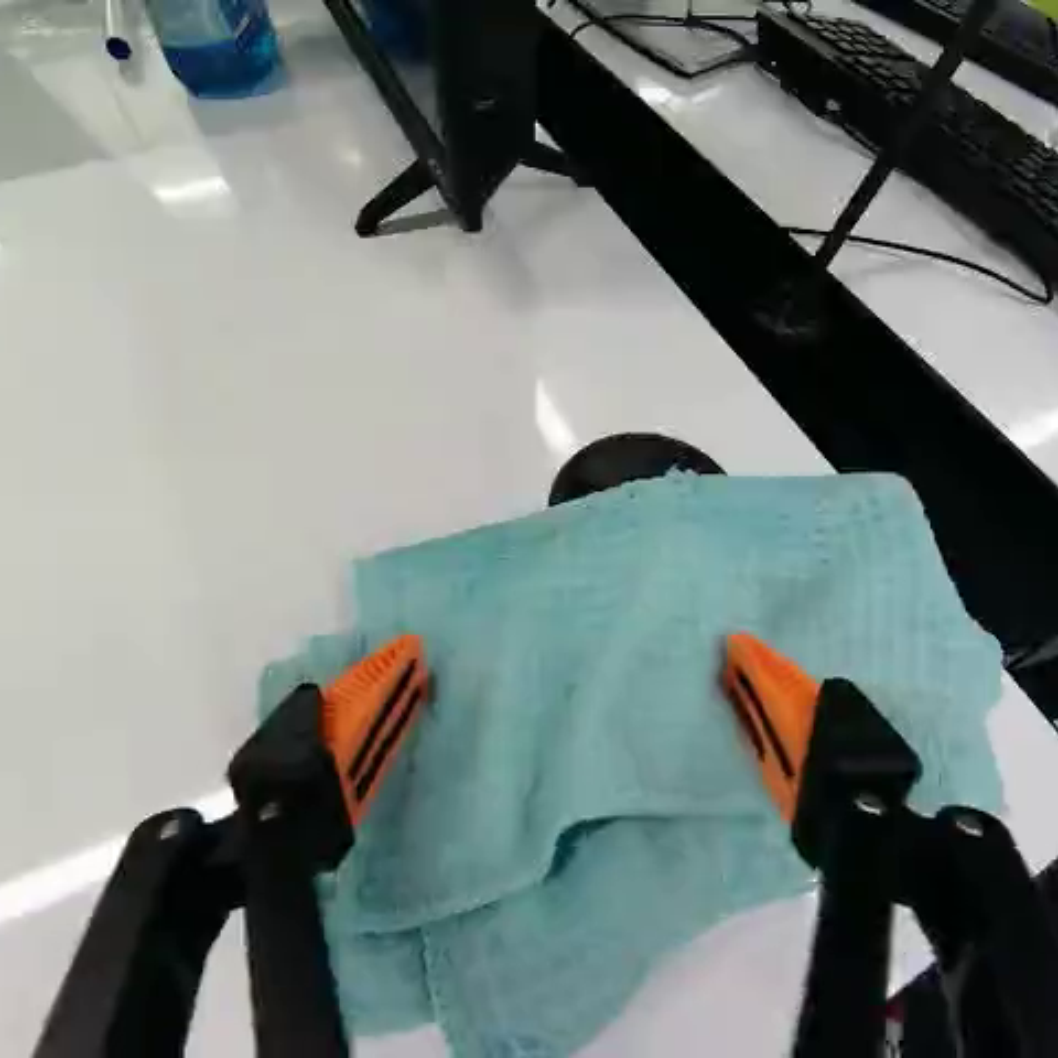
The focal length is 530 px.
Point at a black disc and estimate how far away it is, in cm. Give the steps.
Position in the image: (611, 461)
Endpoints: (555, 475), (696, 448)
Apparent size = √((696 − 555)² + (475 − 448)²) = 144 px
Real size ≈ 7.0 cm
Depth = focal length × real size ÷ apparent size = 530 × 7.0 ÷ 144 = 25.8 cm
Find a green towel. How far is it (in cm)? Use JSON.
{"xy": [567, 821], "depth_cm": 14.7}
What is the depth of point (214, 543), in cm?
21.7
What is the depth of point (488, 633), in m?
0.186
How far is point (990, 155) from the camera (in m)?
0.338
